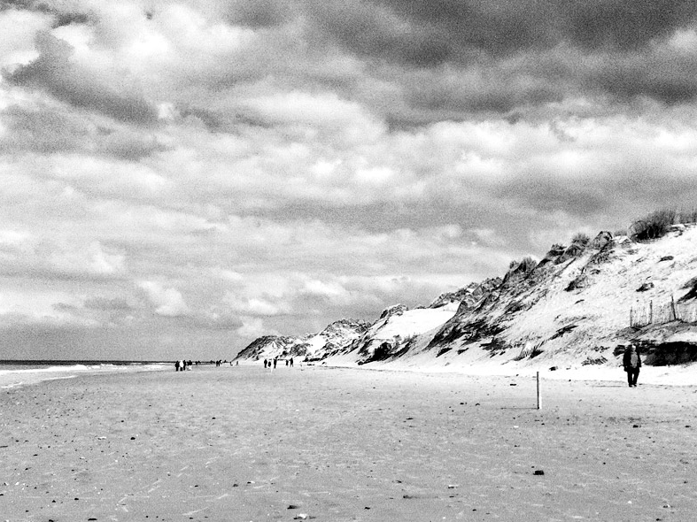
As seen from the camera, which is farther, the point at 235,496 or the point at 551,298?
the point at 551,298

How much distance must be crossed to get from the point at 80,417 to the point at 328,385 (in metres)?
21.2

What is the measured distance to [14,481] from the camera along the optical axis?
11660 millimetres

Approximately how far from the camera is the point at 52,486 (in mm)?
11256

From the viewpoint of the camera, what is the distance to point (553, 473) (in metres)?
11.5

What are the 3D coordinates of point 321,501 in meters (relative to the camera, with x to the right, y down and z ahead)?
(-0.39, 3.42, 9.95)

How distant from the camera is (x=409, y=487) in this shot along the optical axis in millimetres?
10842

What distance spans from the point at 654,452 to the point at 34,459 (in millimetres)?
12082

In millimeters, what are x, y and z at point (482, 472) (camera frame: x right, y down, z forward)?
(2230, 3549, 11765)

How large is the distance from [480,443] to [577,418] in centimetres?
595

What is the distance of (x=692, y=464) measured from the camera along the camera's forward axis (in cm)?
1212

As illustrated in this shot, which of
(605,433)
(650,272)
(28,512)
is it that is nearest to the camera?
(28,512)

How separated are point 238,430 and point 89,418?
22.5ft

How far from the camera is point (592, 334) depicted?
54610 mm

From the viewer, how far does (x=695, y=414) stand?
19.9 m

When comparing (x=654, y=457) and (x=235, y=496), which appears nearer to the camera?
(x=235, y=496)

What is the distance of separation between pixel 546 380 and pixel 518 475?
30053mm

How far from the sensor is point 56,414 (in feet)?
77.5

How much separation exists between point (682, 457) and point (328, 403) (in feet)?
52.5

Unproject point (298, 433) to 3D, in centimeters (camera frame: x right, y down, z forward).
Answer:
(-125, 427, 1729)

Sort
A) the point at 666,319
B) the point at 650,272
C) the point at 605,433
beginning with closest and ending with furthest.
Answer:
the point at 605,433 < the point at 666,319 < the point at 650,272

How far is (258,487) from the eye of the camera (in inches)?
428

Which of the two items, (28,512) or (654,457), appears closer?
(28,512)
